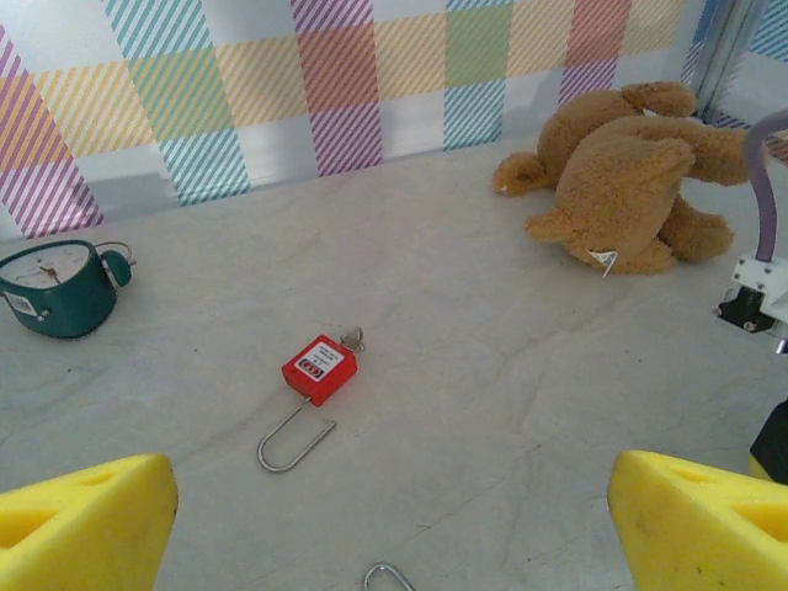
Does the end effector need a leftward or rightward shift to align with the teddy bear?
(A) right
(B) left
A

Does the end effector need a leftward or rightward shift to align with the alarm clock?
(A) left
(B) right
A

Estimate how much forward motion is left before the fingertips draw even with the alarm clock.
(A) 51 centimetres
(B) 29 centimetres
B

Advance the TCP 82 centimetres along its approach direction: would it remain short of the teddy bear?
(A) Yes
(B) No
B

